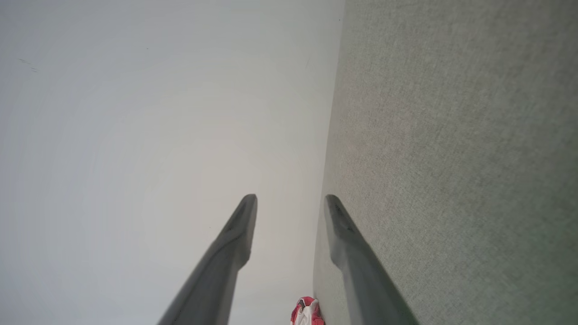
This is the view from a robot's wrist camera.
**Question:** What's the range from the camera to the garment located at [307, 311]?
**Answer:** approximately 512 mm

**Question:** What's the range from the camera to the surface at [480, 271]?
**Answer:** approximately 112 mm

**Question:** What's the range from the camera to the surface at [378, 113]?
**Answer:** approximately 205 mm

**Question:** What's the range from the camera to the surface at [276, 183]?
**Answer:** approximately 630 mm

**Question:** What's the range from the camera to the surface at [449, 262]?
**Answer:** approximately 131 mm

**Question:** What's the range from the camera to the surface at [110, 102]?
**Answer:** approximately 484 mm

